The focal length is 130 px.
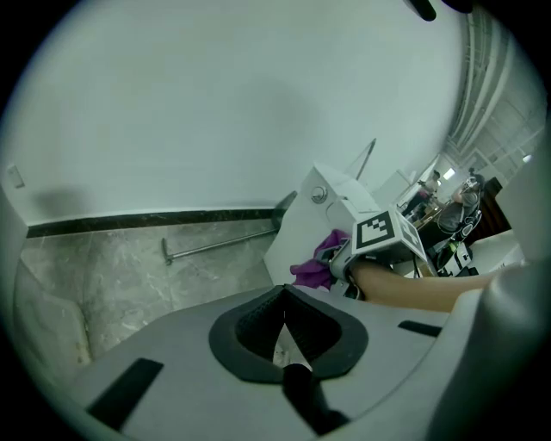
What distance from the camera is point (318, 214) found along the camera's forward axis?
0.346 metres

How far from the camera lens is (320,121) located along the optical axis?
48.2 cm

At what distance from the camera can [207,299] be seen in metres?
0.438

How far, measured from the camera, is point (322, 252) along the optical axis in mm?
268

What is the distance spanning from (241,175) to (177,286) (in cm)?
53.8

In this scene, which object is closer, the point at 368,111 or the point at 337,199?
the point at 337,199

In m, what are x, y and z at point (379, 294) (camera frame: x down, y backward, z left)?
(0.087, -0.119, -0.118)

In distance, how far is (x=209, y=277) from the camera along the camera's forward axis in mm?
497

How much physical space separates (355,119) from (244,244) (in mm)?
893

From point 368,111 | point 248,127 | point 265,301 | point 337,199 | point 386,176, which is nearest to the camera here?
point 265,301

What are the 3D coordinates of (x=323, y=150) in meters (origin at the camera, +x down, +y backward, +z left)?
(-0.375, -0.626, -0.234)

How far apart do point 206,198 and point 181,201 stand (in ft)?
0.366

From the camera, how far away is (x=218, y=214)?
65.6cm

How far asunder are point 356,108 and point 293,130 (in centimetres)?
37.2

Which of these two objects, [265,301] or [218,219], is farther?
[218,219]

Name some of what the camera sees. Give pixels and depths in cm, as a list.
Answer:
- metal rod [216, 245]: 59.8 cm

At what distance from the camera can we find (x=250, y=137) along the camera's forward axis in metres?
0.430

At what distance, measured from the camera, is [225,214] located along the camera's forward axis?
0.676 m
